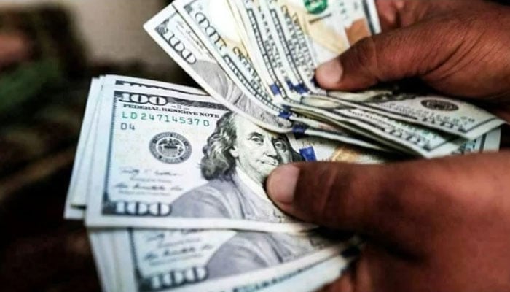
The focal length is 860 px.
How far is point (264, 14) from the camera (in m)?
0.469
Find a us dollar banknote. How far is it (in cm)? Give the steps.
Pixel: (184, 165)
Edge pixels: (95, 150), (331, 152)
Size in pixels = sqrt((331 - 95)^2 + (152 - 150)^2) = 236 px
True size ≈ 10.9 cm
Depth = focal length * true size / size in pixels = 860 * 10.9 / 236 = 39.7 cm
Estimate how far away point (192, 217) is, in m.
0.371
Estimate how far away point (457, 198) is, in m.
0.344
